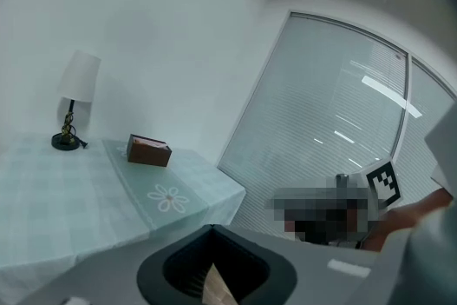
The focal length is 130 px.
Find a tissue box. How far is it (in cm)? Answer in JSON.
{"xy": [149, 150], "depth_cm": 56.8}
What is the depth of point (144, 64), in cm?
54.5
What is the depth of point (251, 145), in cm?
94.2
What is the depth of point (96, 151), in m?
0.462
